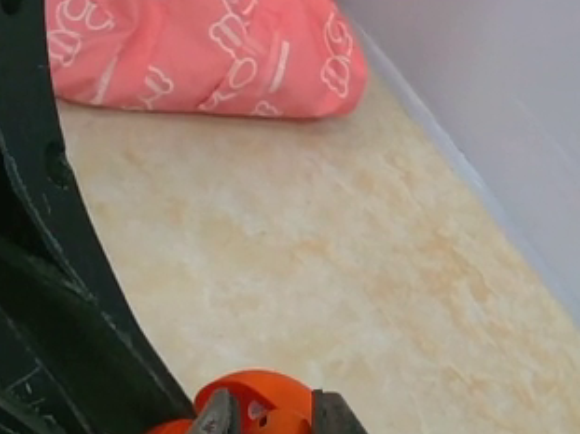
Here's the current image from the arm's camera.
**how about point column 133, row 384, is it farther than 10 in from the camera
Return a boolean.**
false

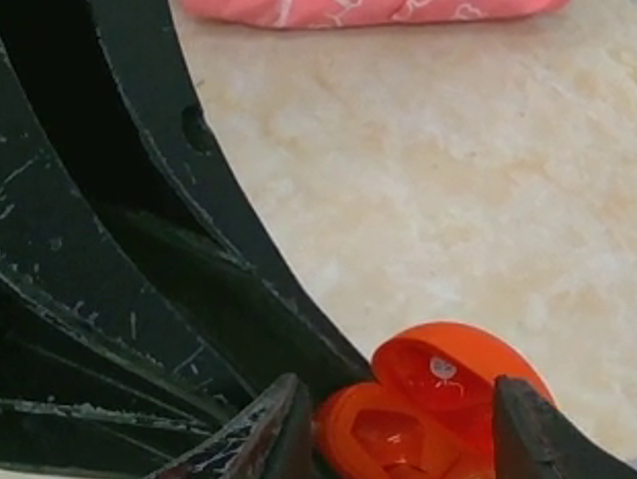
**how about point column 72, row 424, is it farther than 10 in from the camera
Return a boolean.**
false

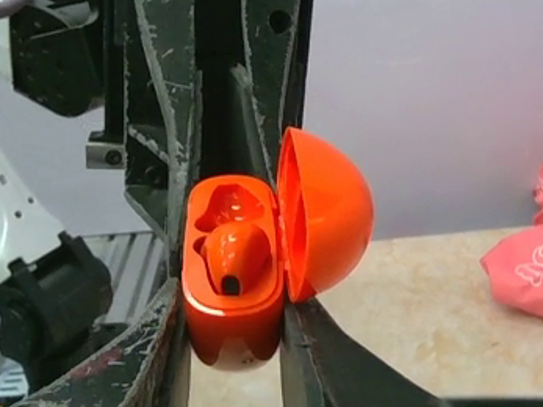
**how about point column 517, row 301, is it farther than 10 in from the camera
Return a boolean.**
true

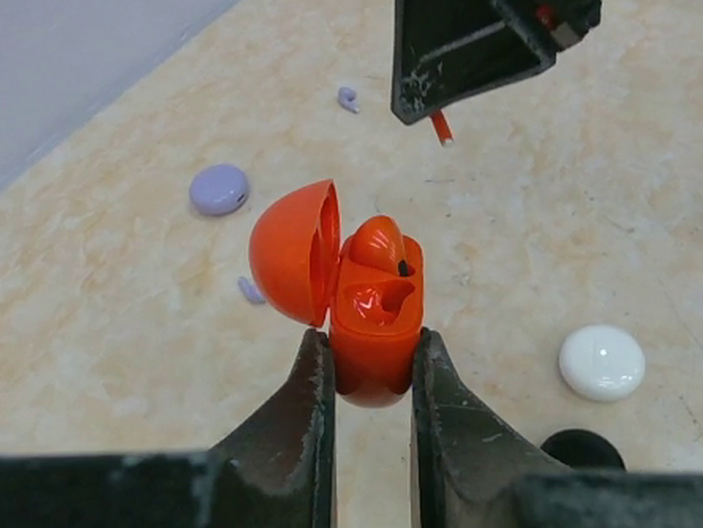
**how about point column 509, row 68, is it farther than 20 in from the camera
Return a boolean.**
false

